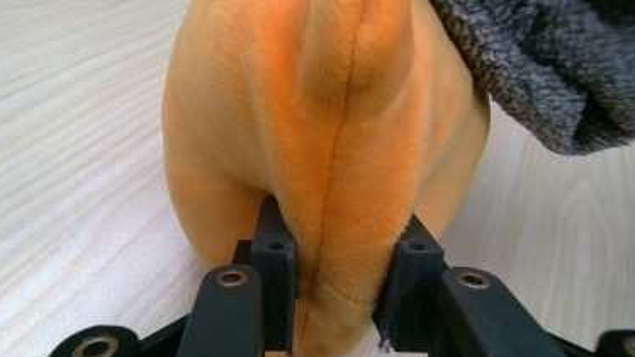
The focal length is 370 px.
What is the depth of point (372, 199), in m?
0.076
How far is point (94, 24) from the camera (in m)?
0.252
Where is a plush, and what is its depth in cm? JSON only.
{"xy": [325, 114], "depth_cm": 7.0}
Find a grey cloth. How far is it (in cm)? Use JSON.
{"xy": [559, 55], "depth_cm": 11.4}
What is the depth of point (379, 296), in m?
0.086
